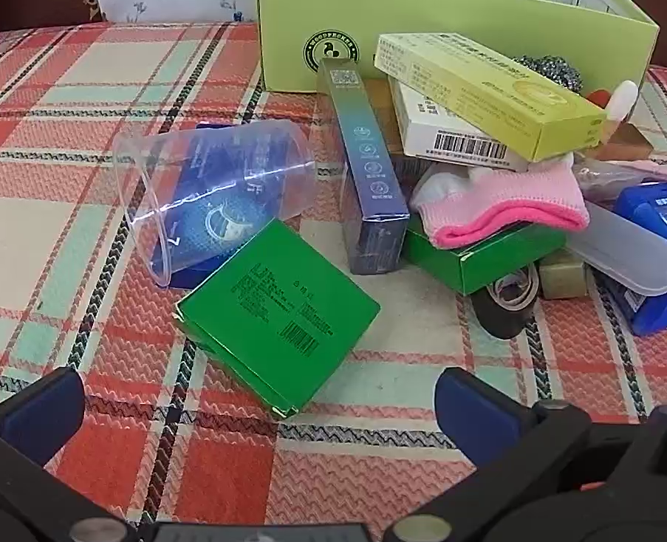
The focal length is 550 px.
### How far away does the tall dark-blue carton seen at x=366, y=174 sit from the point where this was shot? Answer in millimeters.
The tall dark-blue carton seen at x=366, y=174 sits about 253 mm away.

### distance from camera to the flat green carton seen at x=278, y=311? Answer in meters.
0.212 m or so.

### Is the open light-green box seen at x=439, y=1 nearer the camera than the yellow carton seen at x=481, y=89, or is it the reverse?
The yellow carton.

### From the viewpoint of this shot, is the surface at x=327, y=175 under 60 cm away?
yes

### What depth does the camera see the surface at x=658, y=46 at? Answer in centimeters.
Approximately 46.3 cm.

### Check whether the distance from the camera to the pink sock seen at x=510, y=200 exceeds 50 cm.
no

